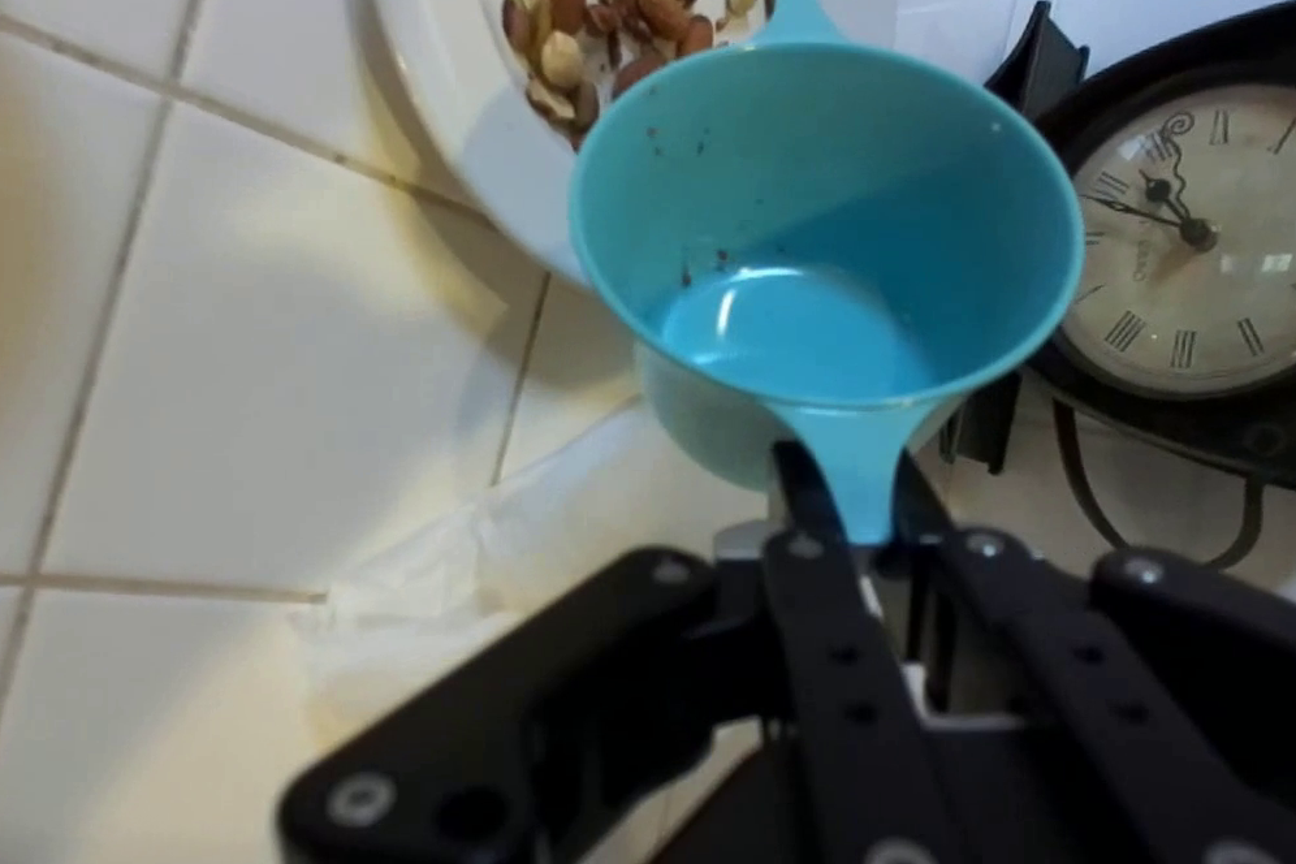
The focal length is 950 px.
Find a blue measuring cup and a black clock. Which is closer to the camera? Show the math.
Blue measuring cup: pixel (813, 228), depth ≈ 21.7 cm
Black clock: pixel (1230, 241), depth ≈ 36.1 cm
Comparison: 21.7 < 36.1
Closer to the camera: blue measuring cup
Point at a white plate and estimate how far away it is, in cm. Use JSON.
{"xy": [430, 73], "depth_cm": 24.0}
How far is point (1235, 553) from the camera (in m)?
0.373
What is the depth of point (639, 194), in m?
0.193
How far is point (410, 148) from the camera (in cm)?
26.1
